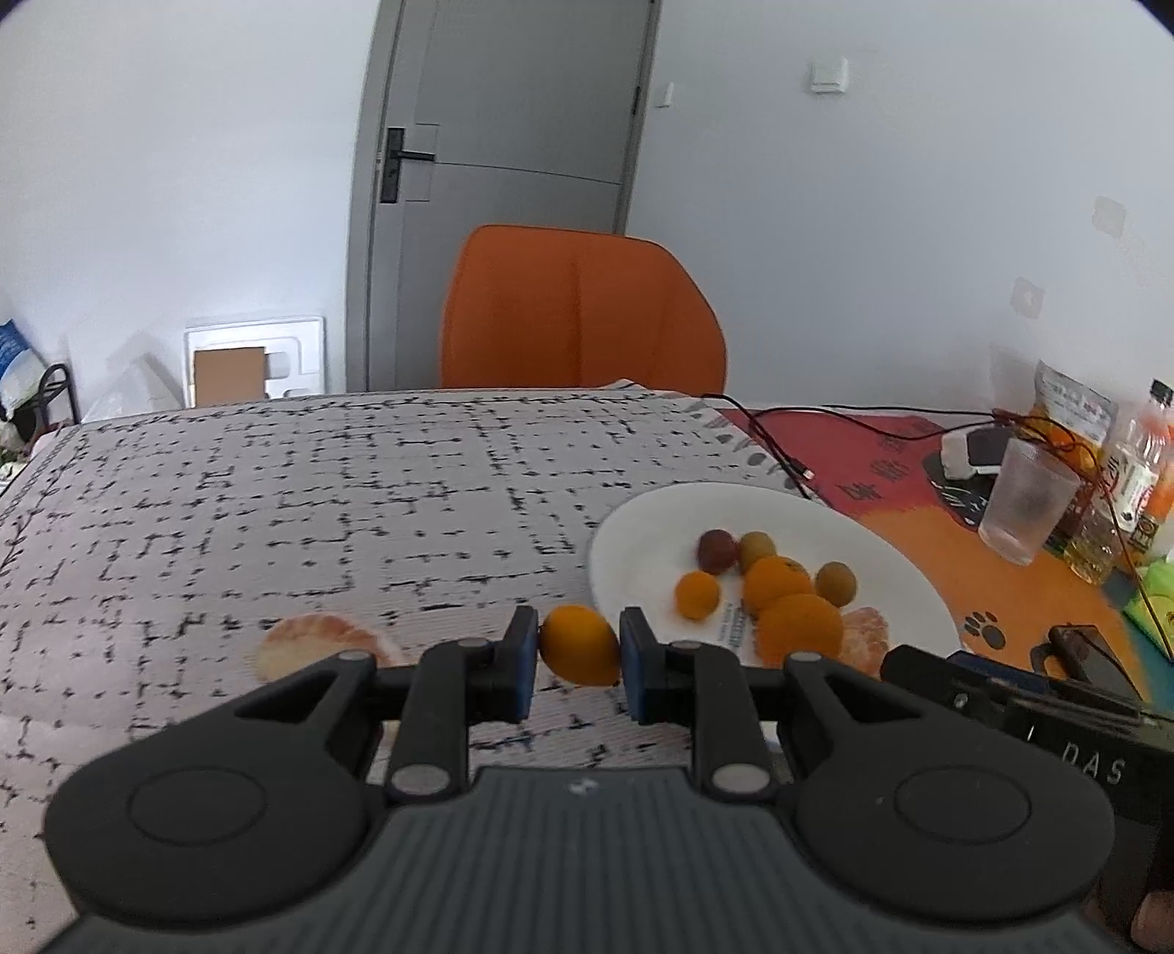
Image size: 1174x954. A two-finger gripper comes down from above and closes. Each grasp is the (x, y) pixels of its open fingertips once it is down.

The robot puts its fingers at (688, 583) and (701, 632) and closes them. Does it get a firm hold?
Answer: Yes

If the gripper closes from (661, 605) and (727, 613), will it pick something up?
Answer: Yes

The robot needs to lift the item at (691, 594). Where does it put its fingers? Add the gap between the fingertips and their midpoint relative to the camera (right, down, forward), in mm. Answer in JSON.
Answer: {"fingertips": [[679, 572], [715, 646]], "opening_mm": 58, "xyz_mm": [59, 60, 277]}

